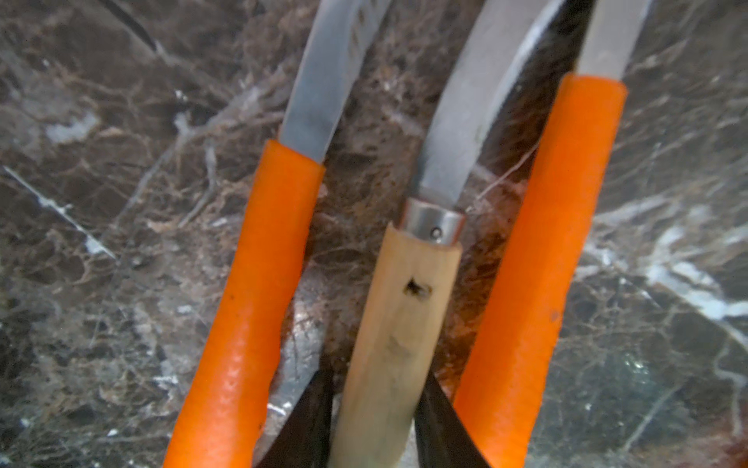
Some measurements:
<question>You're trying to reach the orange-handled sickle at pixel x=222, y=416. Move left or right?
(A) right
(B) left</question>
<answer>(B) left</answer>
